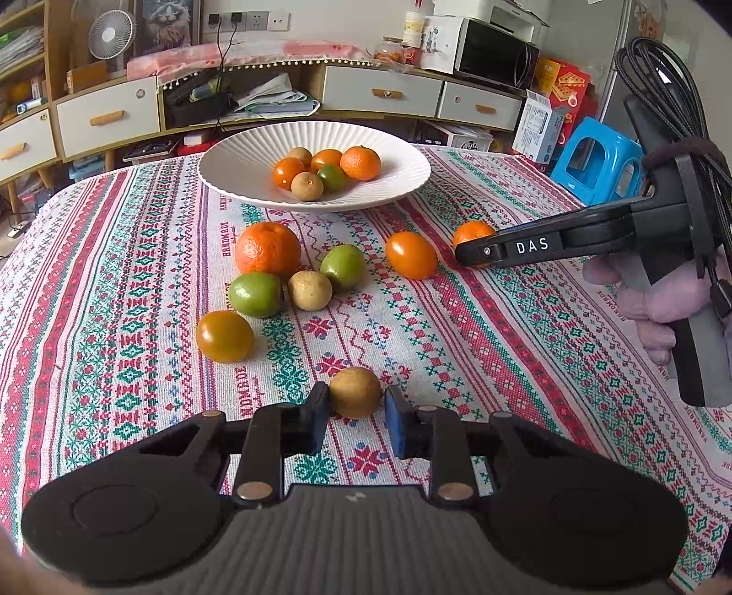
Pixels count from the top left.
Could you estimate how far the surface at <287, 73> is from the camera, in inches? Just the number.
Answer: 36.9
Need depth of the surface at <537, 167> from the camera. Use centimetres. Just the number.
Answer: 130.0
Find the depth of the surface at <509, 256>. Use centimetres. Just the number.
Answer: 17.0
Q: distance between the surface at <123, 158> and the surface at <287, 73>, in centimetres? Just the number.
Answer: 62.0
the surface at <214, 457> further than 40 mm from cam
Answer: Yes
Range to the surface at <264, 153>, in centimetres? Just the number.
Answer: 31.9
